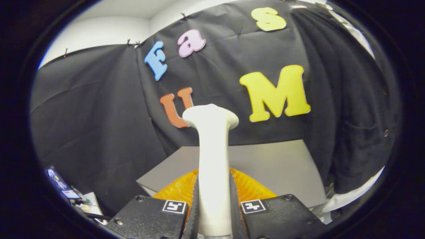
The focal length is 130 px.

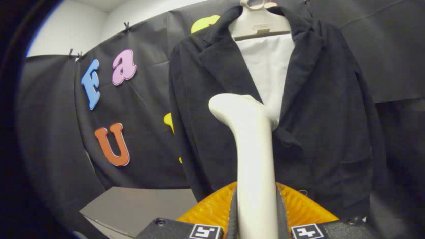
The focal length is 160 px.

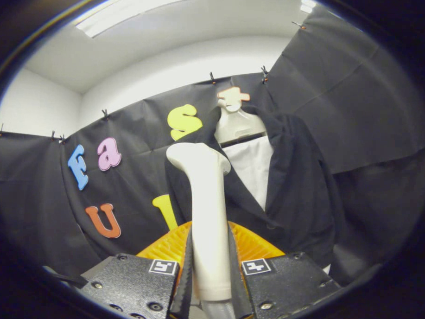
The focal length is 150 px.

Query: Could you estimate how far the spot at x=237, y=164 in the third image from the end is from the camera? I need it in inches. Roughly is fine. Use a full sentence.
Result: From the lens, the spot at x=237, y=164 in the third image from the end is about 14 in away.
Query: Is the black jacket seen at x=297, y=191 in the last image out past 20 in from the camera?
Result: no
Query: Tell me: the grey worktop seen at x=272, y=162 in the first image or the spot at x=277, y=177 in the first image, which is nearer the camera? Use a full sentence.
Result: Of the spot at x=277, y=177 in the first image and the grey worktop seen at x=272, y=162 in the first image, the one nearer the lens is the spot at x=277, y=177 in the first image.
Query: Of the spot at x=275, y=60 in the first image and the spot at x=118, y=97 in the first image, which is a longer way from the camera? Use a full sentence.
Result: Comparing the spot at x=275, y=60 in the first image with the spot at x=118, y=97 in the first image, the object at greater depth is the spot at x=118, y=97 in the first image.
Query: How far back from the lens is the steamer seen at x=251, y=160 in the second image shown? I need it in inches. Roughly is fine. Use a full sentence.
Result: Relative to the camera, the steamer seen at x=251, y=160 in the second image shown sits at a depth of 5 in.
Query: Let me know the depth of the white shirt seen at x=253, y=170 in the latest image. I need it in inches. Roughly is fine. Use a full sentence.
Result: In camera coordinates, the white shirt seen at x=253, y=170 in the latest image has a depth of 13 in.
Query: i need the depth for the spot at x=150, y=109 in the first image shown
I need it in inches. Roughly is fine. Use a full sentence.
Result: The spot at x=150, y=109 in the first image shown appears at a camera distance of 35 in.
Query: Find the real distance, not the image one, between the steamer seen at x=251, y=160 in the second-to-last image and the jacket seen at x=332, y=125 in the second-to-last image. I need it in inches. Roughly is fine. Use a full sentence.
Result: distance from the steamer seen at x=251, y=160 in the second-to-last image to the jacket seen at x=332, y=125 in the second-to-last image is roughly 9 in
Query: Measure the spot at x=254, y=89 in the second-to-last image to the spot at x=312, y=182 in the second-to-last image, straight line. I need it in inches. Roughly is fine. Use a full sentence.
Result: A string stretched from the spot at x=254, y=89 in the second-to-last image to the spot at x=312, y=182 in the second-to-last image would measure 9 in.
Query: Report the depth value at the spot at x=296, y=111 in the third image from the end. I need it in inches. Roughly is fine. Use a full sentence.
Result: From the look of it, the spot at x=296, y=111 in the third image from the end is 23 in from the camera.
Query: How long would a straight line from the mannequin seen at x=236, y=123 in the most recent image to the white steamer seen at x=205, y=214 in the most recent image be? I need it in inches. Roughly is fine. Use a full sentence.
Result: Going straight from the mannequin seen at x=236, y=123 in the most recent image to the white steamer seen at x=205, y=214 in the most recent image covers 12 in.
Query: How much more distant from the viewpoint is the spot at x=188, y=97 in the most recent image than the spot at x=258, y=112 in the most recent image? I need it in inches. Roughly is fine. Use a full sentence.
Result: The depth of the spot at x=188, y=97 in the most recent image minus the depth of the spot at x=258, y=112 in the most recent image comes out to 19 in.
